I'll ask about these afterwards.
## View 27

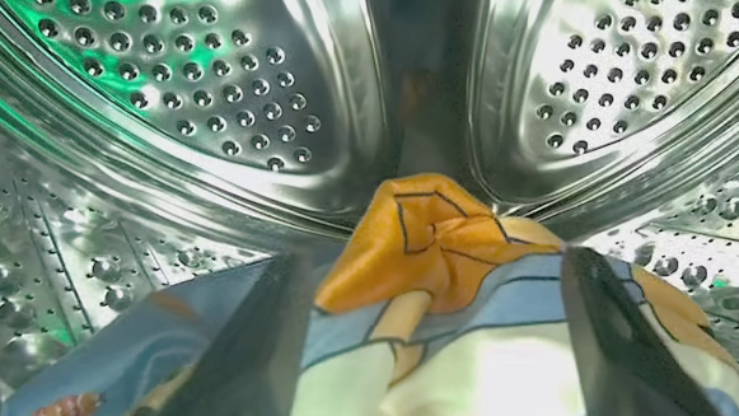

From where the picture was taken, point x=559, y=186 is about 38.2 centimeters away.
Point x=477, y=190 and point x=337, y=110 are 9.6 centimeters apart.
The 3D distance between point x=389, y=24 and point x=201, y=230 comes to 16.6 centimeters.
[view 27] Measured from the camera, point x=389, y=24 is 31.0 centimeters away.
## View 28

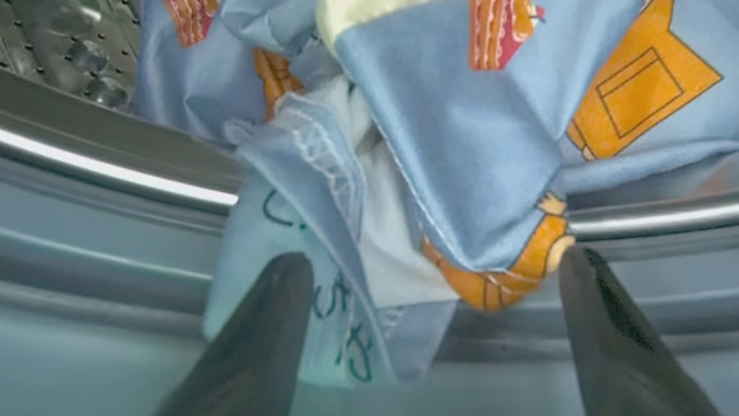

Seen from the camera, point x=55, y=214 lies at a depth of 13.4 centimeters.
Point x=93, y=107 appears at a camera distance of 15.6 centimeters.
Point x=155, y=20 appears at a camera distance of 22.2 centimeters.
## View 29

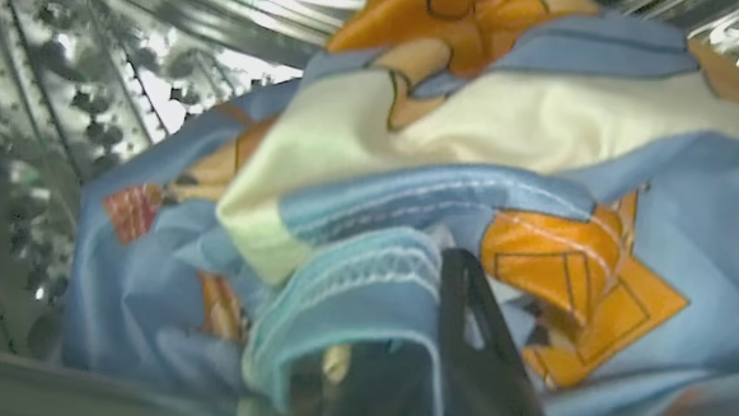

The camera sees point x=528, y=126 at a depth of 10.9 centimeters.
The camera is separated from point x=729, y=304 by 14.1 centimeters.
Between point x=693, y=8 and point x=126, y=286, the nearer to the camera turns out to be point x=126, y=286.
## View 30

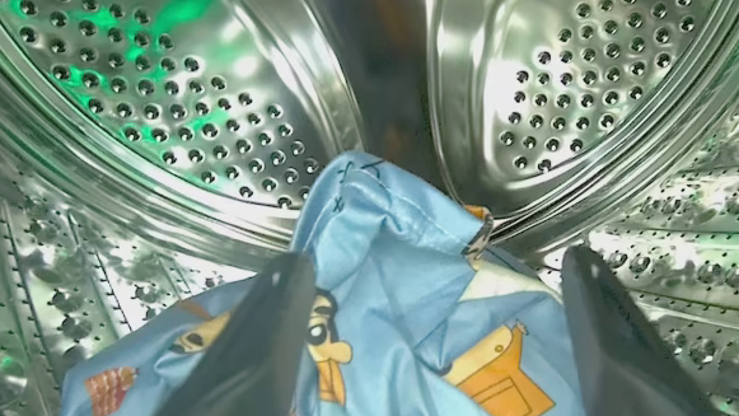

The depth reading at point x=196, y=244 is 45.7 centimeters.
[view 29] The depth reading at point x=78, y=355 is 20.6 centimeters.
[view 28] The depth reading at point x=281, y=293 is 7.3 centimeters.
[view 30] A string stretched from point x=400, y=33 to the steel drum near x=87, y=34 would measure 19.8 centimeters.
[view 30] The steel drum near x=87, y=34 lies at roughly 40.7 centimeters from the camera.
